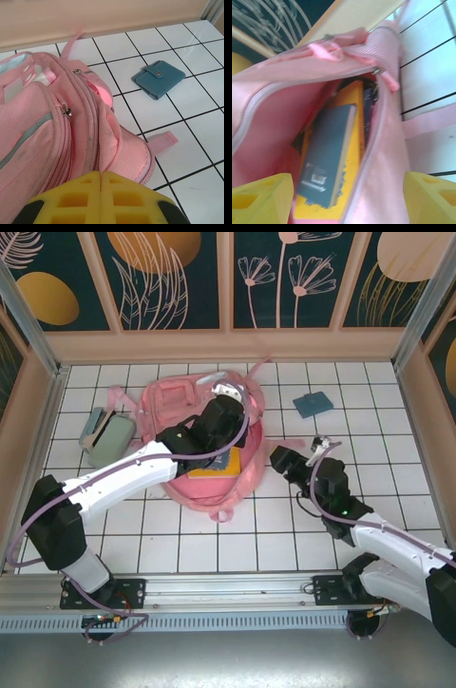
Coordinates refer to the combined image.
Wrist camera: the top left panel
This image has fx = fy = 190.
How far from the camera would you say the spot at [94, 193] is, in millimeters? Its depth is about 69 mm.
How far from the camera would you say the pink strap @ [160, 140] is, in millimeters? Its depth is about 365 mm.
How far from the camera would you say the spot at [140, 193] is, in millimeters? Its depth is about 70 mm.
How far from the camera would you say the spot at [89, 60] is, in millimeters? Its depth is about 450 mm.
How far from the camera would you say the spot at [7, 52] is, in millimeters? Its depth is about 429 mm.
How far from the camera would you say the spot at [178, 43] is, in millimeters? Its depth is about 535 mm.
